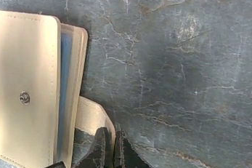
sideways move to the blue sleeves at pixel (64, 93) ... 3 cm left
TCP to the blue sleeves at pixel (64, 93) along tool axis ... 3 cm
